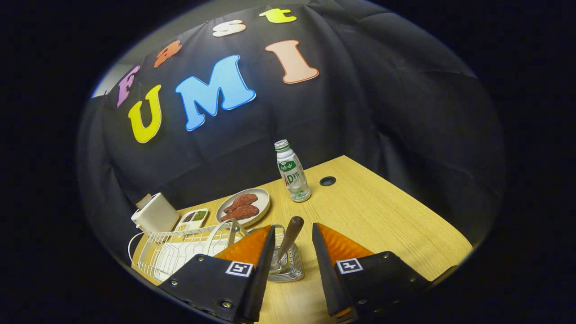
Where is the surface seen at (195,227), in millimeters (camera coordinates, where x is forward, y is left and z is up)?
(384, 328, -230)

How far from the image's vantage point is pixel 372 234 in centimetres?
20.9

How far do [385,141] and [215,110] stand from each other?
29.42 inches

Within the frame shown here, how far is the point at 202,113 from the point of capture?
491mm

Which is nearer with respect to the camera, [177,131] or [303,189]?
[303,189]

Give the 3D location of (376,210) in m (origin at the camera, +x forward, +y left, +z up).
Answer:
(0.261, -0.176, -0.102)

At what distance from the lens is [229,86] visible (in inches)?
18.53

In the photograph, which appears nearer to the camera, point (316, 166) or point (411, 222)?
point (411, 222)

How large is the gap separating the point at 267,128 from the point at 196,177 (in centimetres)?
40.9

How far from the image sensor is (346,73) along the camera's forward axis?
0.501m

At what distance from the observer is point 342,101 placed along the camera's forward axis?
0.556 m

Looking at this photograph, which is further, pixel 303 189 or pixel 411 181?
pixel 411 181

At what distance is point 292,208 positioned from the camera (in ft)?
1.246

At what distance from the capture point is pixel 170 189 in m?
0.559

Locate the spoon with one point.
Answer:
(288, 240)

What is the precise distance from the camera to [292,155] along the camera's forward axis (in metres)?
0.347

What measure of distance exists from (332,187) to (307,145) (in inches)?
10.02

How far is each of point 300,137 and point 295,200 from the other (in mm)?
307
